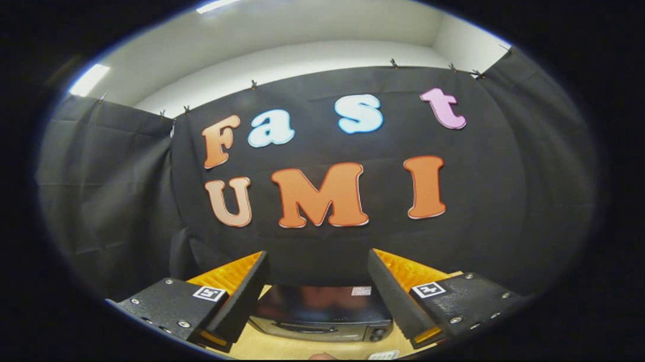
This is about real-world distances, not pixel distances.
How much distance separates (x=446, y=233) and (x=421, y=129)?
0.51 meters

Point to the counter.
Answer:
[265,348]

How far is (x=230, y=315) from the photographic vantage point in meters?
0.06

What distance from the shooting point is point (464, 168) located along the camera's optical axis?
0.66 metres

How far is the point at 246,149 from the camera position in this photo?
833mm

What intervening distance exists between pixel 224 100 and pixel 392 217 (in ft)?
3.49

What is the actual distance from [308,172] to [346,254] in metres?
0.41

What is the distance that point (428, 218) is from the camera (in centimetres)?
68.1

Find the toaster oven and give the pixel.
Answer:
[321, 315]

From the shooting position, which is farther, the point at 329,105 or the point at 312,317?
the point at 329,105

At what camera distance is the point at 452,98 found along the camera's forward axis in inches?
26.41

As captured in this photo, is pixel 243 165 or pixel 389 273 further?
pixel 243 165

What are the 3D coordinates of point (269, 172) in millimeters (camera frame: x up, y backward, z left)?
(42, -804, 224)

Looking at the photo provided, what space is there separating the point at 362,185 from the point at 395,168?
6.01 inches

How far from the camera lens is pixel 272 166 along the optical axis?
0.80 m

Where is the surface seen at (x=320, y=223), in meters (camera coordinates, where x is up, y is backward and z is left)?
(-0.194, -0.753, 0.007)

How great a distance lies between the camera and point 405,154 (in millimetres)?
706

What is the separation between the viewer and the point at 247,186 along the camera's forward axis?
827 mm

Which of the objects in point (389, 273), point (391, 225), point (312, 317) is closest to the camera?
point (389, 273)
